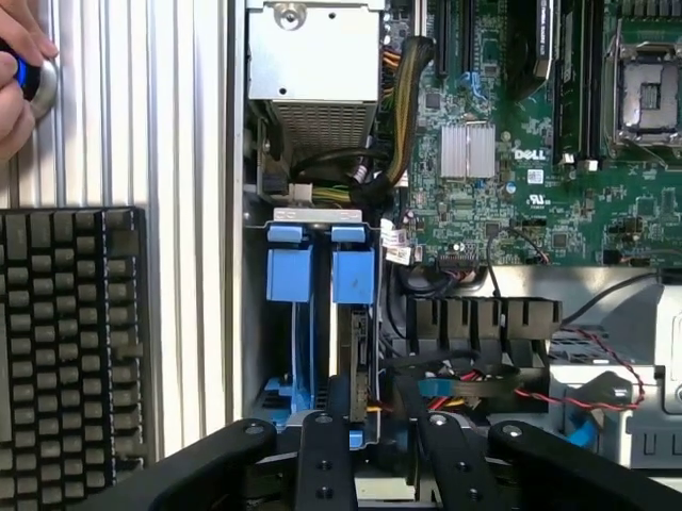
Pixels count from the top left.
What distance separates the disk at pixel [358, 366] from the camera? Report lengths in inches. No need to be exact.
Roughly 9 inches.
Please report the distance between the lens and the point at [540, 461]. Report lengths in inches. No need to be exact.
3 inches from the camera.
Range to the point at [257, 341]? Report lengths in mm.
I'd estimate 249 millimetres.
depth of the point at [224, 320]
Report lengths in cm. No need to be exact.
It's about 38 centimetres away.
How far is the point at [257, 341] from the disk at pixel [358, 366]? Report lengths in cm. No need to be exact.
About 7 centimetres, straight-line.
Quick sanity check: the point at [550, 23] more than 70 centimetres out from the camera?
no
